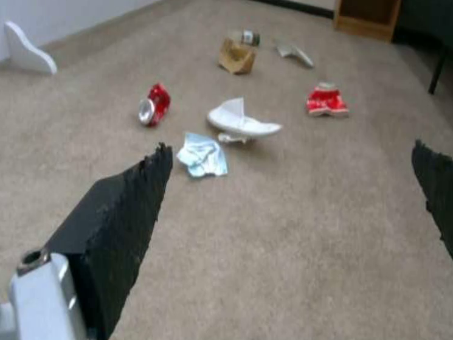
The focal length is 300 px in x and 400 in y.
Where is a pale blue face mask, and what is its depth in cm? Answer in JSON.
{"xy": [202, 154], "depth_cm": 75.1}
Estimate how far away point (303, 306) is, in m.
0.505
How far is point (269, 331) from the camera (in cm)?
46.6
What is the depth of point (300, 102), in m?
1.107
